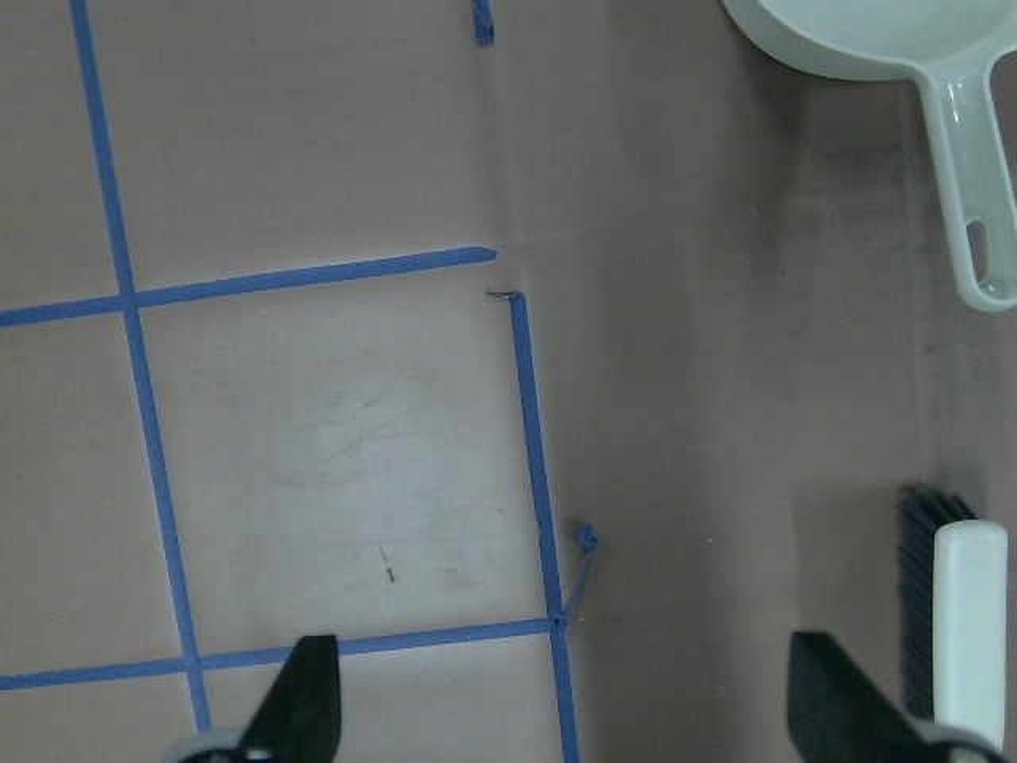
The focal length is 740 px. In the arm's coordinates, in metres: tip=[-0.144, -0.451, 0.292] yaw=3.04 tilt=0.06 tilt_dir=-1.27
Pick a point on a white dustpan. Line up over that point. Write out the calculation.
White dustpan: at (938, 43)
Going straight down, the gripper lands at: (547, 447)
Gap right in the image ≈ 0.232 m
Gap up in the image ≈ 0.236 m
Image right, in the arm's axes = (cos(yaw), sin(yaw)) = (cos(3.04), sin(3.04)) = (-0.995, 0.101)
Image up, in the arm's axes = (-sin(yaw), cos(yaw)) = (-0.101, -0.995)
Move = gap right * image right + gap up * image up = 0.232 * (-0.995, 0.101) + 0.236 * (-0.101, -0.995) = (-0.255, -0.211) m
New position = tip + move = (-0.144, -0.451) + (-0.255, -0.211) = (-0.399, -0.662) m
Length of the move = sqrt((-0.255)^2 + (-0.211)^2) = 0.331 m
Lined up before moving (within 0.02 m)? 0.331 >= 0.02, so no
